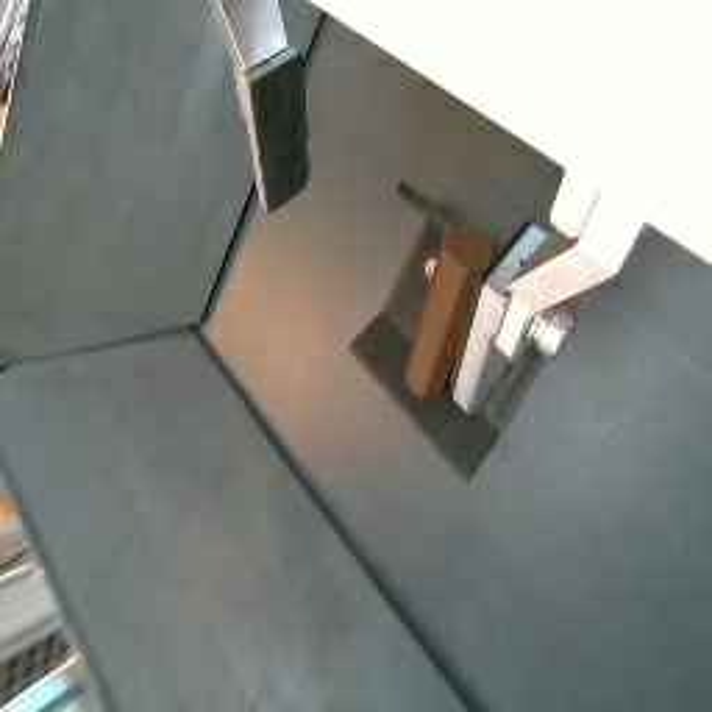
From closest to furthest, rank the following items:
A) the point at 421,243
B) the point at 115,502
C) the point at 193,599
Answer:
the point at 421,243, the point at 193,599, the point at 115,502

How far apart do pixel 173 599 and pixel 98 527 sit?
9.1 cm

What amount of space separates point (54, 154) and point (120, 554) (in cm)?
28.1

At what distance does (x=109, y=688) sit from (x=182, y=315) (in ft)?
0.865

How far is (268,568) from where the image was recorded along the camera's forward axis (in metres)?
0.380

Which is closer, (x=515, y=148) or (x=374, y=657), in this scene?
(x=515, y=148)

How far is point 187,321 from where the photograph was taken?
0.471m

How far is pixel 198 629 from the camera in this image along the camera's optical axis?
36.0 cm

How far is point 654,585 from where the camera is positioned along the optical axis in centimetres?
28.4

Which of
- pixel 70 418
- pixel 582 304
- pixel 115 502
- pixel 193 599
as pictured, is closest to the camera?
pixel 582 304

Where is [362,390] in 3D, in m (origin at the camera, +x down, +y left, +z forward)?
(0.023, -0.013, 0.385)

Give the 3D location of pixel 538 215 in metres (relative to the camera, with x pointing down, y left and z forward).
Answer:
(-0.076, -0.137, 0.311)

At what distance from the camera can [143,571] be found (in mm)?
379

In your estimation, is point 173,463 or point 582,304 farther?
point 173,463

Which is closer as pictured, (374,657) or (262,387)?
(374,657)

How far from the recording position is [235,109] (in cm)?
40.1

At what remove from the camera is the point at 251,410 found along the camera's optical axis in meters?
0.450

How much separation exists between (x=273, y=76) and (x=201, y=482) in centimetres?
33.6

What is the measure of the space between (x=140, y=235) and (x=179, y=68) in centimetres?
12.7

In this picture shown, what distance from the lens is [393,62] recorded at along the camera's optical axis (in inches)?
14.07

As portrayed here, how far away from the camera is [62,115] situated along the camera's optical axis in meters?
0.385

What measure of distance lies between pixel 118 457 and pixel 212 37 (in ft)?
1.004

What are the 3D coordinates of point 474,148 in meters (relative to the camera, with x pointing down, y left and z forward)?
(-0.119, -0.096, 0.330)
